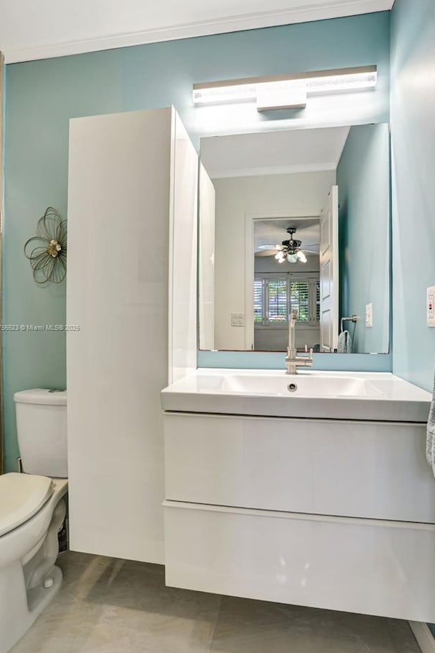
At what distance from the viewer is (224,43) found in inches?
67.5

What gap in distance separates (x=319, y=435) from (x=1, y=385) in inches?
65.3

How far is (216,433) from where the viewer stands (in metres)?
1.14

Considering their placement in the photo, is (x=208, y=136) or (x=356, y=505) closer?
(x=356, y=505)

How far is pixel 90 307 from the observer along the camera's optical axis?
54.7 inches

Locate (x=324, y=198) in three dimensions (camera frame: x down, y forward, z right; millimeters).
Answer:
(-553, 1614, 460)

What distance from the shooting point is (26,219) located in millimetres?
1938

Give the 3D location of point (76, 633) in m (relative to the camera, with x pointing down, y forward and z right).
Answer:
(1.04, 1.26, -0.48)

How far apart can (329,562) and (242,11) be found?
2.14 metres

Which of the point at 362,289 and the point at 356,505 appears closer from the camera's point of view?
the point at 356,505

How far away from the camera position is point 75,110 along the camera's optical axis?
1.88m

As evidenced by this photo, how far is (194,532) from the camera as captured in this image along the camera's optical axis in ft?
3.82

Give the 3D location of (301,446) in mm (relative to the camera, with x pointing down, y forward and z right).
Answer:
(350, 1086, 243)

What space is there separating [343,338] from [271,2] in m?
1.47

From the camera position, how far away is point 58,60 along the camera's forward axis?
189 cm

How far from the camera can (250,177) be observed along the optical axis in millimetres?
1685

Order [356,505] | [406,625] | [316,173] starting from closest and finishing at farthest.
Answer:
[356,505] → [406,625] → [316,173]

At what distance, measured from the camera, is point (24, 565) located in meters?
1.42

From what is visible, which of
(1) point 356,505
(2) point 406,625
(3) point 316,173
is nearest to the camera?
(1) point 356,505

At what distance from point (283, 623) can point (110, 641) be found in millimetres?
593

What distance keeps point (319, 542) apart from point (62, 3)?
7.53ft

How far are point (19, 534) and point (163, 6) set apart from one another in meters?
2.13

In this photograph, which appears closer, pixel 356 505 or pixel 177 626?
pixel 356 505
